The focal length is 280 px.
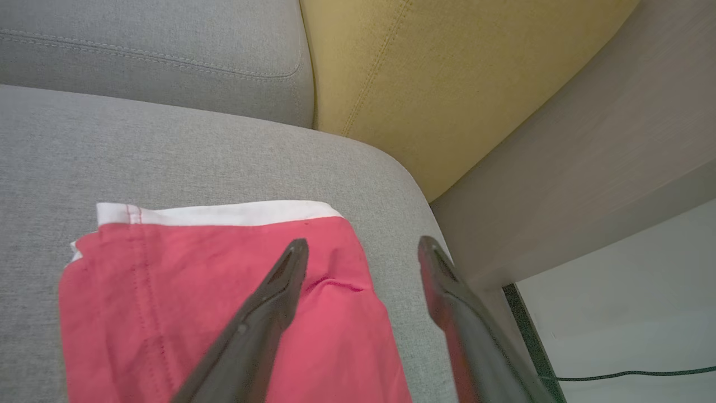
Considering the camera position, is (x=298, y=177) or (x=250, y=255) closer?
(x=250, y=255)

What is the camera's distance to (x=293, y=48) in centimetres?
40.5

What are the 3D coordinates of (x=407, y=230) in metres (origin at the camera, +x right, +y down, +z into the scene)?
(0.050, 0.007, 0.284)

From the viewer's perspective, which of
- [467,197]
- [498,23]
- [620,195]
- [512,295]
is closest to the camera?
[498,23]

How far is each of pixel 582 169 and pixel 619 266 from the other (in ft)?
0.941

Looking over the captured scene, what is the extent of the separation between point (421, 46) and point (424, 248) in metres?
0.287

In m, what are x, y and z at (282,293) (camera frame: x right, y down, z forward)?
(-0.023, 0.021, 0.081)

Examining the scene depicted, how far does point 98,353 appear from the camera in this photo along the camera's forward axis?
0.105 meters

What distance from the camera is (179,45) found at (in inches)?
12.29

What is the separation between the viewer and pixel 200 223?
15.8 cm

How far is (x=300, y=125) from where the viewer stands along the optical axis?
421 mm

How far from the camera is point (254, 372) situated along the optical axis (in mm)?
61

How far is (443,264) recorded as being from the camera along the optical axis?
9.1cm

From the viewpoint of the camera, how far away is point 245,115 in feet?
1.201

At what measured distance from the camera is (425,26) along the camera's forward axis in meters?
0.281

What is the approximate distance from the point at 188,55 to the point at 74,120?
0.165 metres

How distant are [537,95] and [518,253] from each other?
263 mm

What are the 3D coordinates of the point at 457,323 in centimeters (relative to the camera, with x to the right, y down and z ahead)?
(2.6, 2.6, 7.3)

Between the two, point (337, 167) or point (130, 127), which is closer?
point (130, 127)

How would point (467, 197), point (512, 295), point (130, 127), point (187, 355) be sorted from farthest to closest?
1. point (512, 295)
2. point (467, 197)
3. point (130, 127)
4. point (187, 355)

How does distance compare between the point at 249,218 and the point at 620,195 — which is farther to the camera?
the point at 620,195

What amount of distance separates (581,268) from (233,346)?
28.94 inches

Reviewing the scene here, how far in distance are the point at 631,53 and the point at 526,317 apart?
605 mm
